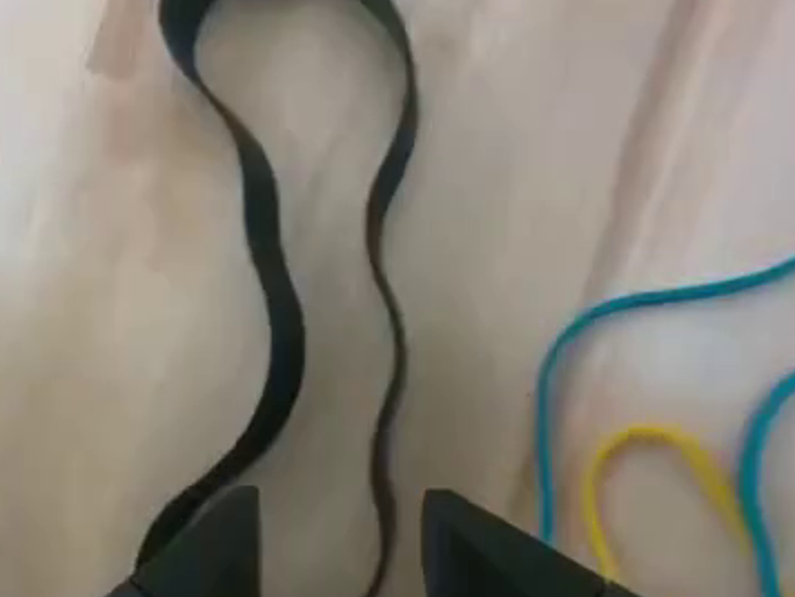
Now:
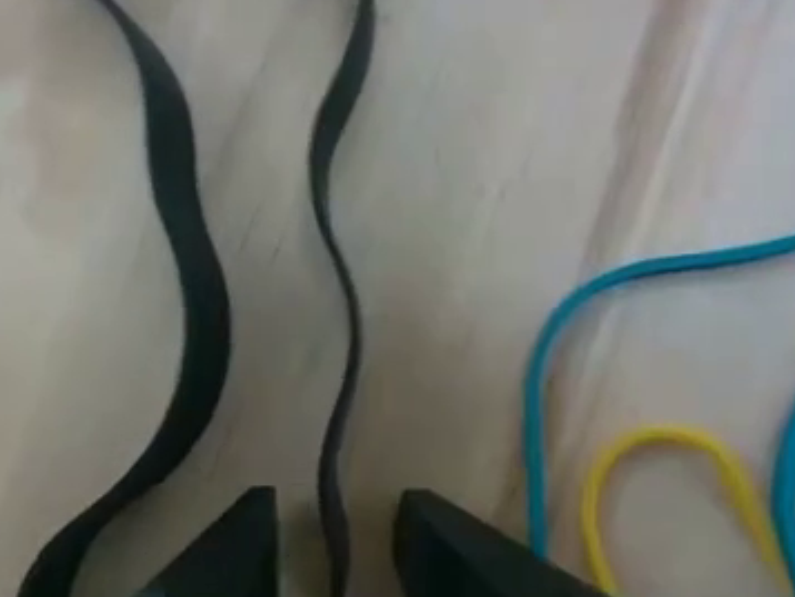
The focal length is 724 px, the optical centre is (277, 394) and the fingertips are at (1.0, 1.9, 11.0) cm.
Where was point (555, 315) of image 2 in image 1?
[561, 337]
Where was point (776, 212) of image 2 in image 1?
[741, 255]
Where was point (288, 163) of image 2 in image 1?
[350, 226]
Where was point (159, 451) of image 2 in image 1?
[244, 446]
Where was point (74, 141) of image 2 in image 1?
[186, 208]
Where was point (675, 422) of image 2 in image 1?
[658, 421]
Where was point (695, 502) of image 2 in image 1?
[675, 487]
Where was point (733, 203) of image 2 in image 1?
[707, 248]
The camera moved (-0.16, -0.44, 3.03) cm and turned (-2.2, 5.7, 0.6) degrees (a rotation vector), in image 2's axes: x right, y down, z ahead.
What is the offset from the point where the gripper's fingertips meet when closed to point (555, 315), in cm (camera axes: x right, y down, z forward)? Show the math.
Match in image 1: (561, 337)
Lens distortion: small
With the camera's turn undone = (561, 337) rotated by (2.2, -5.7, -0.6) degrees = (481, 309)
Parallax in x = 481 - 555 = -74 px
Pixels from centre = 481 - 277 = 204 px
Depth = (focal length · move right - pixels from centre · move ahead) / parallax = (724 · (-0.16) - 204 · 3.03) / (-74) = (-115.84 - 618.12) / (-74) = -733.96 / (-74) = 9.9 cm
Right of the camera = (x - centre x) · depth / focal length = (555 - 277) · 9.9 / 724 = 3.8 cm
Down from the camera = (y - centre y) · depth / focal length = (315 - 394) · 9.9 / 724 = -1.1 cm
Offset = (right, down, depth) - fingertips = (3.8, -1.1, 9.9) - (1.0, 1.9, 11.0) = (2.8, -3.0, -1.1) cm
Between the fingers? no
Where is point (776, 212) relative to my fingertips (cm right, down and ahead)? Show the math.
Match in image 1: (741, 255)
Lens distortion: small
With the camera's turn undone = (741, 255) rotated by (2.2, -5.7, -0.6) degrees = (647, 230)
Parallax in x = 647 - 776 = -129 px
Pixels from centre = 647 - 277 = 370 px
Depth = (focal length · move right - pixels from centre · move ahead) / parallax = (724 · (-0.16) - 370 · 3.03) / (-129) = (-115.84 - 1121.1) / (-129) = -1236.94 / (-129) = 9.6 cm
Right of the camera = (x - centre x) · depth / focal length = (776 - 277) · 9.6 / 724 = 6.6 cm
Down from the camera = (y - centre y) · depth / focal length = (212 - 394) · 9.6 / 724 = -2.4 cm
Offset = (right, down, depth) - fingertips = (6.6, -2.4, 9.6) - (1.0, 1.9, 11.0) = (5.6, -4.3, -1.4) cm
Between the fingers? no
